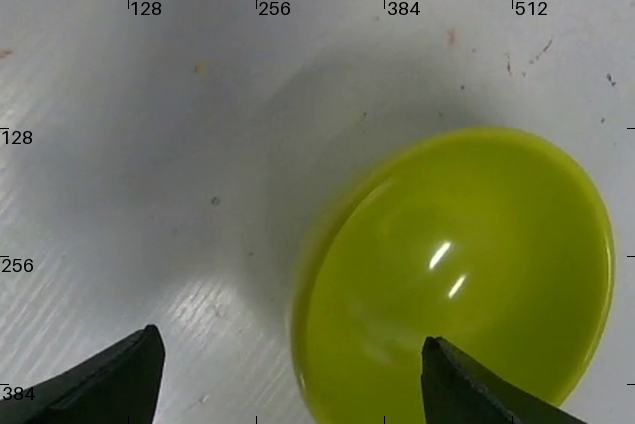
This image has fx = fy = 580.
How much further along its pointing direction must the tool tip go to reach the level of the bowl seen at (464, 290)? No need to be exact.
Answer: 6 centimeters
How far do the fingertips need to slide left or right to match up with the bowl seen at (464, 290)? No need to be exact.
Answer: 6 centimeters right
